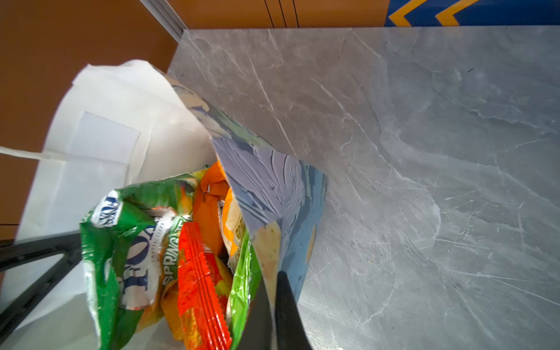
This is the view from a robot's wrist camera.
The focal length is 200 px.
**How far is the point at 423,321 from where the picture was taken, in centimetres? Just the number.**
29.4

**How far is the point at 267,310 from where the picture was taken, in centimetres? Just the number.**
7.0

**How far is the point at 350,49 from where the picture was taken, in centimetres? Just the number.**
44.2

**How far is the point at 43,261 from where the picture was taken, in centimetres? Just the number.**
14.2

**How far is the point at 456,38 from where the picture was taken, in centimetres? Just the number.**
37.4

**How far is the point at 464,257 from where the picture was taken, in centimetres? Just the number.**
29.6

